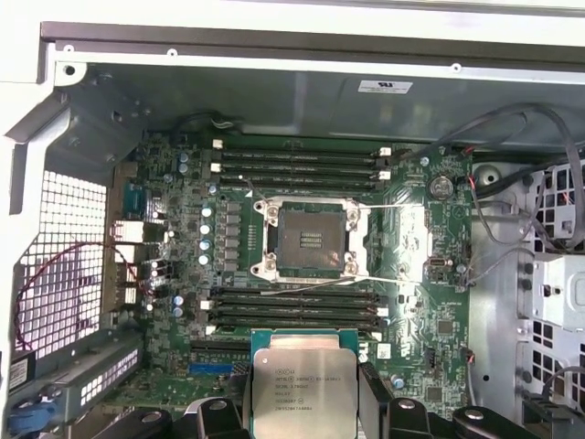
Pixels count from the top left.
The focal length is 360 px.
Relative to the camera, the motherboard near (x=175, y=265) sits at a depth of 316 mm.
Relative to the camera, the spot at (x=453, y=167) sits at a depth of 323 mm.
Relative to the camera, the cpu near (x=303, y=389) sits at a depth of 142 mm.
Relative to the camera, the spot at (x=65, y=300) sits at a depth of 234 mm.
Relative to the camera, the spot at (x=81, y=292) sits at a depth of 253 mm.
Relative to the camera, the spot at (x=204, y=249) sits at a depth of 308 mm.
